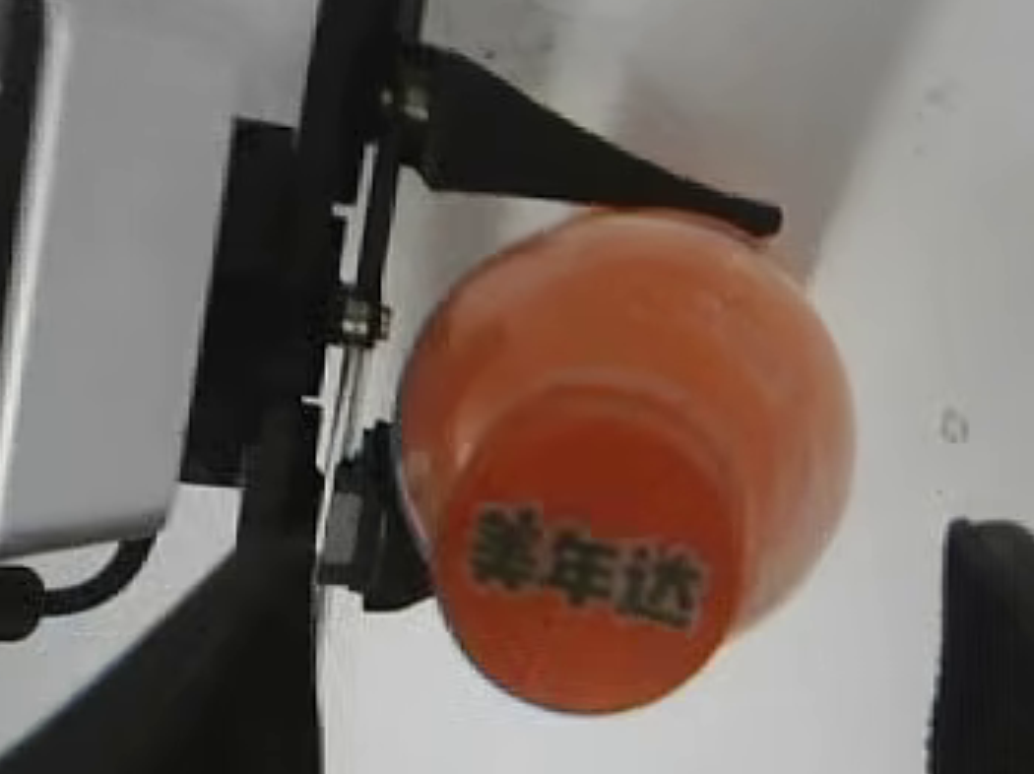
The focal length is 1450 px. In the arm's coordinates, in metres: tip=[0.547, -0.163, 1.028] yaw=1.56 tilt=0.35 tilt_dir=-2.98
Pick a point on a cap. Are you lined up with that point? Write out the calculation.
Cap: pixel (583, 556)
Where the gripper would land: (631, 642)
Error right in the picture ~ -0.004 m
Error up in the picture ~ 0.008 m
Picture right, in the arm's axes = (cos(yaw), sin(yaw)) = (cos(1.56), sin(1.56)) = (0.011, 1.000)
Picture up, in the arm's axes = (-sin(yaw), cos(yaw)) = (-1.000, 0.011)
Move = error right * picture right + error up * picture up = -0.004 * (0.011, 1.000) + 0.008 * (-1.000, 0.011) = (-0.008, -0.004) m
Target = tip + move = (0.547, -0.163) + (-0.008, -0.004) = (0.539, -0.167) m
Length of the move = sqrt((-0.008)**2 + (-0.004)**2) = 0.009 m
Lined up (within 0.02 m)? 0.009 < 0.02, so yes
